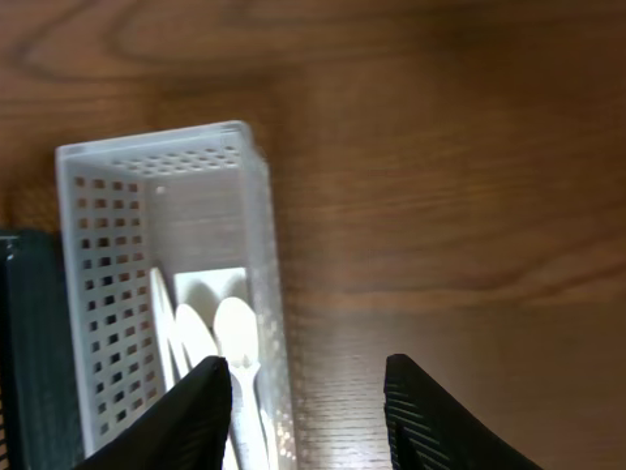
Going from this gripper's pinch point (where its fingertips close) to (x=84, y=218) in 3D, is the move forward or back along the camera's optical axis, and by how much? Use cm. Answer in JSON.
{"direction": "forward", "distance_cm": 17.4}

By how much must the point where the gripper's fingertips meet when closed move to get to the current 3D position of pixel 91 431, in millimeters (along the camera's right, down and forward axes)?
(-135, 88, 163)

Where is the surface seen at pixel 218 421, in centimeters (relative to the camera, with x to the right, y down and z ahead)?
(-1.9, 3.7, 8.4)

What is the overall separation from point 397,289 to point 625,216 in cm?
16.4

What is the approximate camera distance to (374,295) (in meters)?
0.321

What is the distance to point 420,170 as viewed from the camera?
314 mm

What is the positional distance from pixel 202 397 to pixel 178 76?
31.9cm

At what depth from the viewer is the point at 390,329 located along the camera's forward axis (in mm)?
320

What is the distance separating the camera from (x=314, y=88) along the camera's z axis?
12.70 inches

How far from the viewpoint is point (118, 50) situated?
34.2cm

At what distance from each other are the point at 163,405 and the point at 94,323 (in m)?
0.241

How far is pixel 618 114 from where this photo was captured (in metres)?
0.295

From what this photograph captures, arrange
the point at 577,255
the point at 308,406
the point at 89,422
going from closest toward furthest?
the point at 89,422, the point at 577,255, the point at 308,406

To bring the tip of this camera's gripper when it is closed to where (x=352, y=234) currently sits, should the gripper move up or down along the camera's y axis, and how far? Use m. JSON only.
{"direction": "up", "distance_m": 0.035}

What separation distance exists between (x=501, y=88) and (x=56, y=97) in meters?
0.356

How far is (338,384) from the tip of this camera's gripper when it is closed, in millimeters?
247

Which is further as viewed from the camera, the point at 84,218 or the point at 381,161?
the point at 381,161

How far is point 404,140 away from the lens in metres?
0.315

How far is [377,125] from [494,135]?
0.275 ft

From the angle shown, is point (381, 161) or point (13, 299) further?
point (13, 299)

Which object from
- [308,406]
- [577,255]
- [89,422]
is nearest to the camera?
[89,422]

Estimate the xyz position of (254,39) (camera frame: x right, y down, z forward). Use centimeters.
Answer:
(-4.5, -15.2, 32.7)

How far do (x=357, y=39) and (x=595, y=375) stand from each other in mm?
296

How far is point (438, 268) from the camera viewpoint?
0.314 meters

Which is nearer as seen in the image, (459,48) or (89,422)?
(89,422)

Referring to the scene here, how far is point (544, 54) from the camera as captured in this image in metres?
0.300

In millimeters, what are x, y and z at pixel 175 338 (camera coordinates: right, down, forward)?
(-108, 82, 330)
